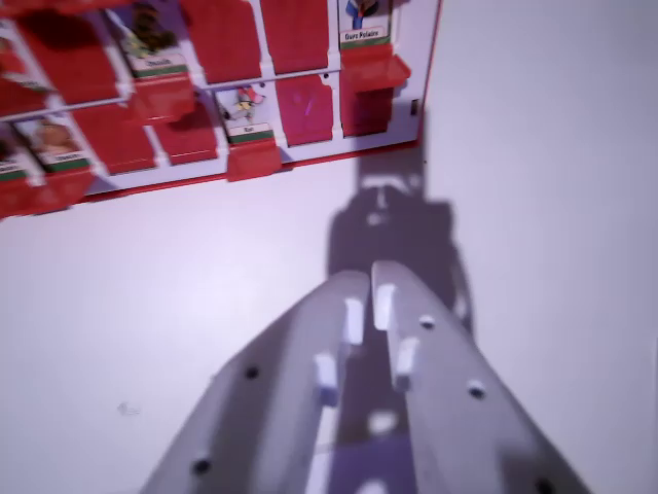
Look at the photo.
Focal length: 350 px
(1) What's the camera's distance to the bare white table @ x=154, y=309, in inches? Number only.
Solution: 8.3
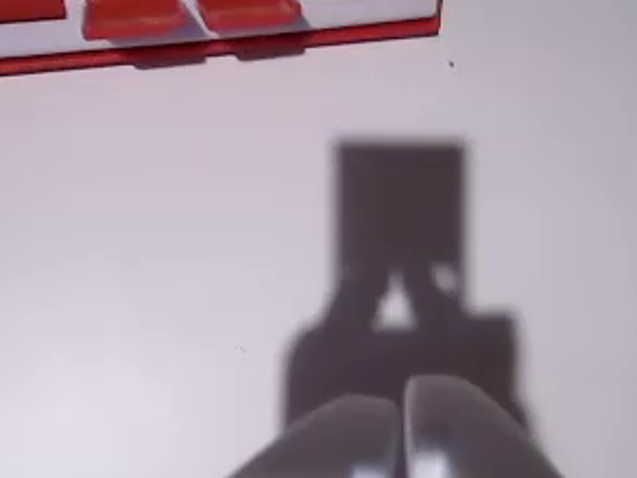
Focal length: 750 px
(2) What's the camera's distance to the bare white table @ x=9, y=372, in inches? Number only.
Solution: 8.9
